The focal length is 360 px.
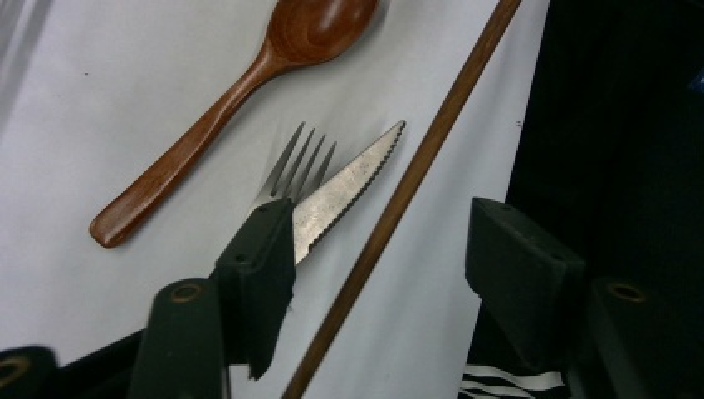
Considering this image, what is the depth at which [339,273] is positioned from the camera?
16.8 cm

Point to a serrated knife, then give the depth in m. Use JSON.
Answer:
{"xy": [349, 187], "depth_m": 0.157}

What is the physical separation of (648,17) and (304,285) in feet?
0.87

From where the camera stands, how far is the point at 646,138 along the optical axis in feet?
0.69

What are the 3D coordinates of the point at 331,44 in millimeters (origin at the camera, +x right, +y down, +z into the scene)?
(-9, -72, 167)

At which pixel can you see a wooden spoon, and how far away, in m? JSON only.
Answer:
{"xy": [224, 117], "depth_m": 0.168}

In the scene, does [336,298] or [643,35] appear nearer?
[336,298]

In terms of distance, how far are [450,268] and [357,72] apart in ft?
0.35

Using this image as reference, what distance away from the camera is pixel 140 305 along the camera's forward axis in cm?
16.2

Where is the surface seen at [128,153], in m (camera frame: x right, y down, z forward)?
(-0.105, -0.021, 0.169)

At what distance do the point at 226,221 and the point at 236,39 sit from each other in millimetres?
90

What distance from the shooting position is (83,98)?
0.17 m

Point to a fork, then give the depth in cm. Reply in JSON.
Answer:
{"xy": [273, 182], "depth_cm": 16.9}

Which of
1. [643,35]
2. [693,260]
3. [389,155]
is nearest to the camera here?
[389,155]

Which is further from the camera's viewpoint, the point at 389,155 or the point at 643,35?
the point at 643,35

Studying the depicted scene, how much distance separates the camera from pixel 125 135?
17.0 cm

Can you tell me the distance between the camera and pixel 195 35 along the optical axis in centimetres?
17.6

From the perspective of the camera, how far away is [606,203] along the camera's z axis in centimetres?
21.6

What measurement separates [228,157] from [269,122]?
1.02 inches

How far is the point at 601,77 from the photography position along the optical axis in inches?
8.81
